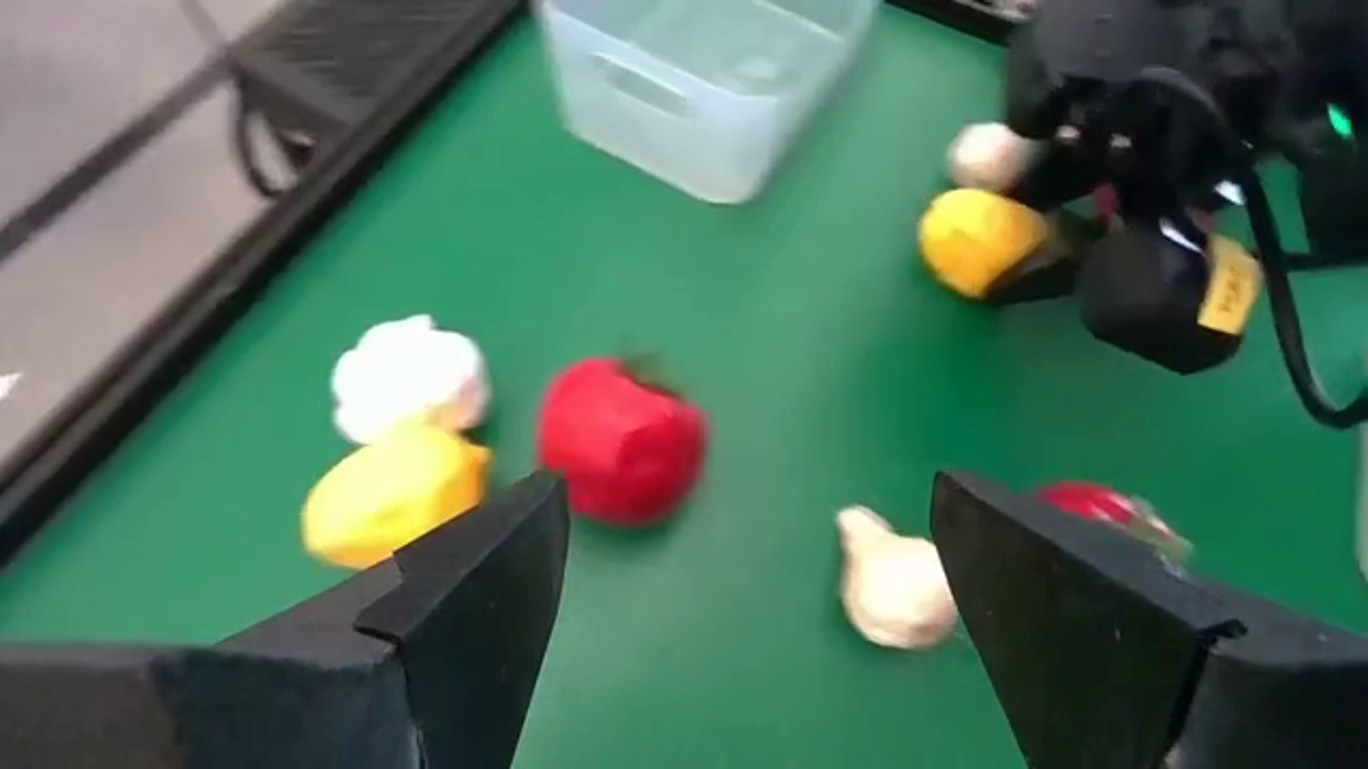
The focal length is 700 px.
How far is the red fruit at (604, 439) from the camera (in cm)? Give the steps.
True size ≈ 6.5 cm
Edge pixels: (544, 403), (687, 489)
Size in the image = √((687 - 544)² + (489 - 403)²) = 167 px
Distance from the camera = focal length · true size / size in the image = 700 · 6.5 / 167 = 27.2 cm
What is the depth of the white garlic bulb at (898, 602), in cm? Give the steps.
True size ≈ 4.4 cm
Edge pixels: (894, 532), (901, 647)
Size in the image = √((901 - 894)² + (647 - 532)²) = 115 px
Distance from the camera = focal length · true size / size in the image = 700 · 4.4 / 115 = 26.8 cm
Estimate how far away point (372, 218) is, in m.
0.368
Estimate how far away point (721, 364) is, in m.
0.346
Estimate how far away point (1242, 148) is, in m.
0.246
